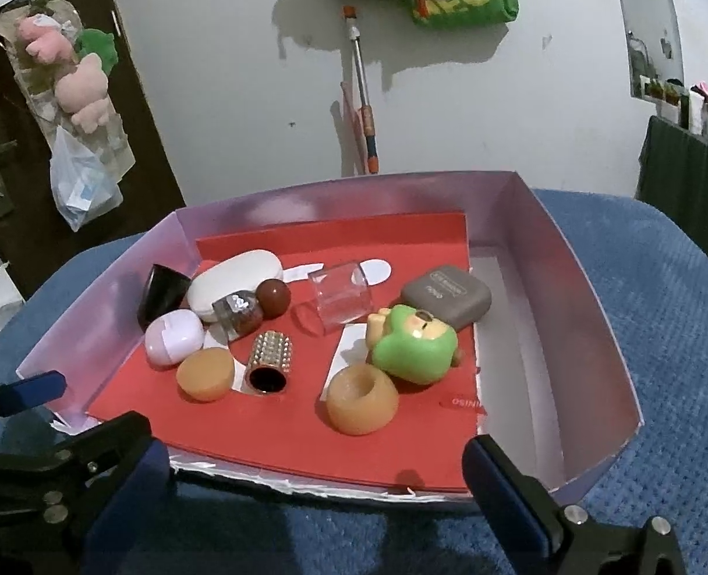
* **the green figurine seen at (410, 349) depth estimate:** 16.3 centimeters.
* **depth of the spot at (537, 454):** 13.9 centimeters.
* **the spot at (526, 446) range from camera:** 14.4 centimeters.
